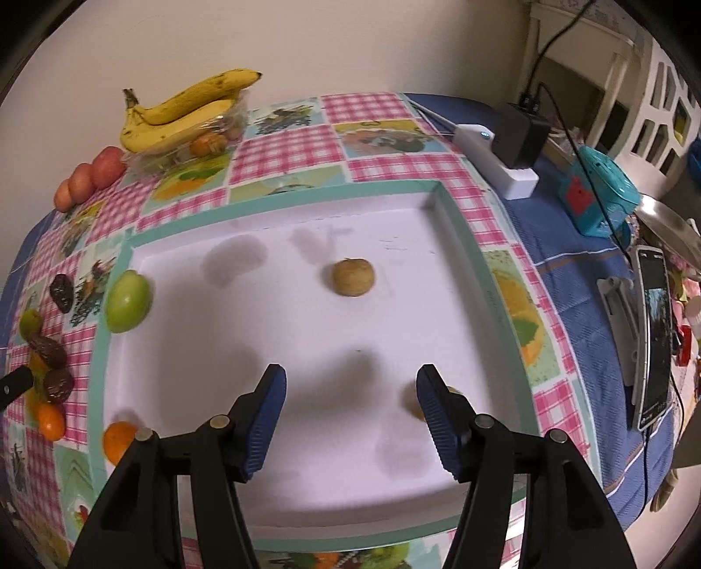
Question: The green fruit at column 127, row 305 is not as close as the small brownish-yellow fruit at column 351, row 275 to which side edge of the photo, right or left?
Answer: Right.

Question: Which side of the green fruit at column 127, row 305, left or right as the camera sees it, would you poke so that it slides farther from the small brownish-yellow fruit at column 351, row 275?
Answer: Right.

